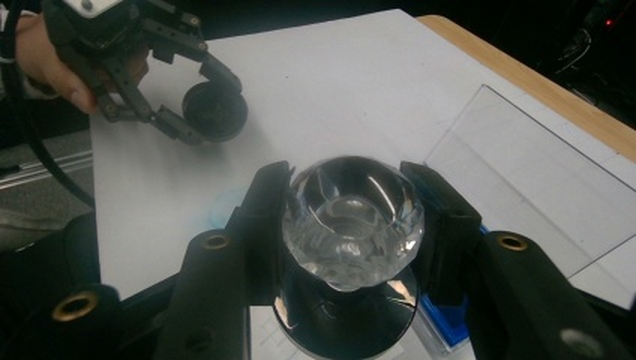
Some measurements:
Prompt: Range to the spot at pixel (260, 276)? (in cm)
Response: It's 8.0 centimeters away.

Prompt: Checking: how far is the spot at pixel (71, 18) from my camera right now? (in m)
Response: Depth: 0.221 meters.

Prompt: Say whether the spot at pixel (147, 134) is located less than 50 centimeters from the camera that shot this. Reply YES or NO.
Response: YES

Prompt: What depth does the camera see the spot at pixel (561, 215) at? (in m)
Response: Approximately 0.222 meters.

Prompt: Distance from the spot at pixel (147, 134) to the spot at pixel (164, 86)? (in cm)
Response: Roughly 8.4 centimeters.

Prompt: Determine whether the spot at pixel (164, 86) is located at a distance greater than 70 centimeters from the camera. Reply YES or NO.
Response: NO

